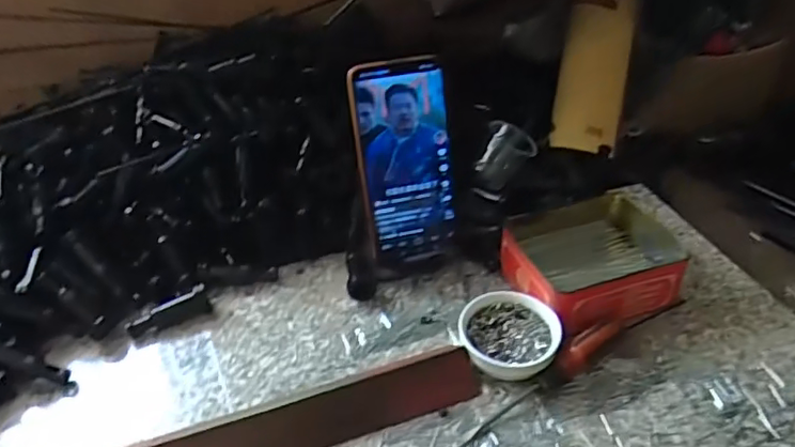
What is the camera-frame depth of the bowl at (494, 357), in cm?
45.6
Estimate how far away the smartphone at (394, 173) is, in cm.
50.3
